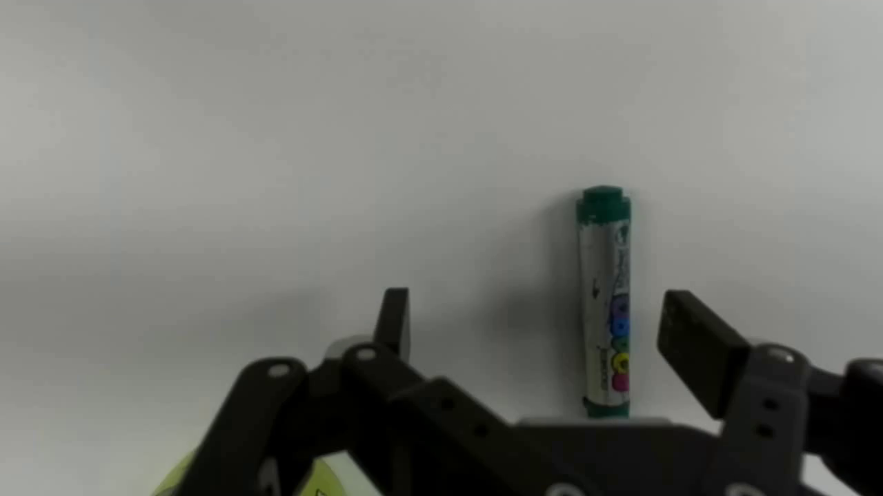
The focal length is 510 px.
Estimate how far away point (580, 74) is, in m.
0.182
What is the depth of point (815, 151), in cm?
19.1
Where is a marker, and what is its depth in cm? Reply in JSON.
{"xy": [602, 205], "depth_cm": 18.2}
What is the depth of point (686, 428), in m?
0.095
